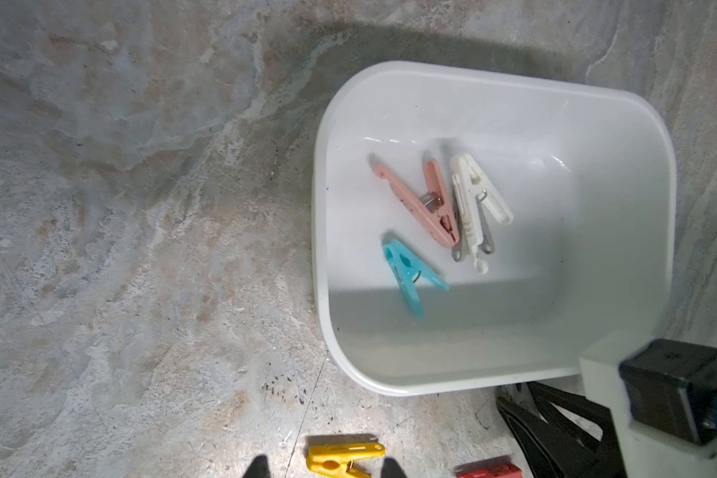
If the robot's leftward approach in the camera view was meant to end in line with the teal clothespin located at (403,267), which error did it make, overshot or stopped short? Overshot
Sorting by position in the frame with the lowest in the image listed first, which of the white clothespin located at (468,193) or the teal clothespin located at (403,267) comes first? The teal clothespin
